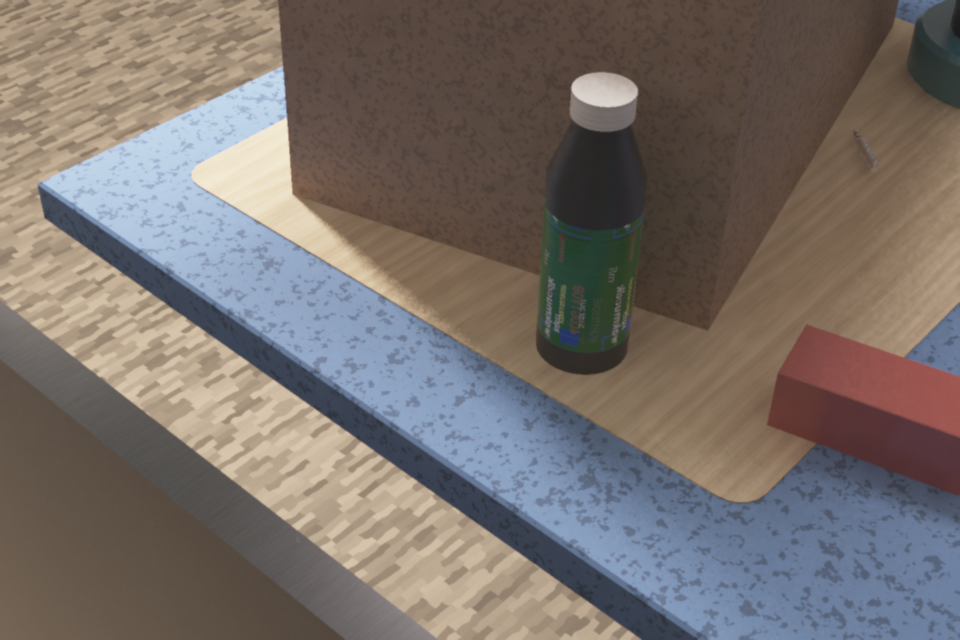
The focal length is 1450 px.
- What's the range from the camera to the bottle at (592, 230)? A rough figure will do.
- About 68 cm from the camera.
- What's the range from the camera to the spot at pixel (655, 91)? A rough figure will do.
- About 70 cm from the camera.
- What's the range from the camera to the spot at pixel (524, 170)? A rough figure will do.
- About 76 cm from the camera.
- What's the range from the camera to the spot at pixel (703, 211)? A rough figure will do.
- About 73 cm from the camera.
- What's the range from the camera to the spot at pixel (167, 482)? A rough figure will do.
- About 50 cm from the camera.
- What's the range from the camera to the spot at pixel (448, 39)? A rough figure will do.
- About 74 cm from the camera.
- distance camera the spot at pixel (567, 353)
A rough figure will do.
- The camera is 73 cm from the spot at pixel (567, 353).
